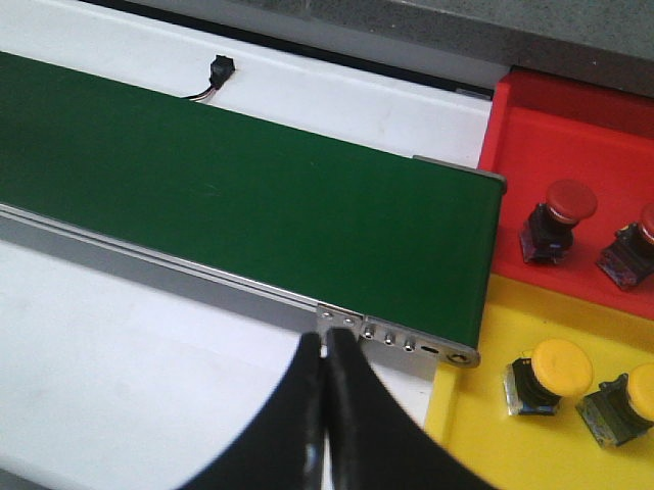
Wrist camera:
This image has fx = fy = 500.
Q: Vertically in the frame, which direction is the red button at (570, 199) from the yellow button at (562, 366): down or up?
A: Up
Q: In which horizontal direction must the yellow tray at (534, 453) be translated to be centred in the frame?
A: Left
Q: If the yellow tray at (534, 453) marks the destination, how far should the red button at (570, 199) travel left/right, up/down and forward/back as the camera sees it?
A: Left: 4 cm / down: 18 cm / back: 3 cm
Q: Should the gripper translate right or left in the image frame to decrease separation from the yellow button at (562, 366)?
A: Right
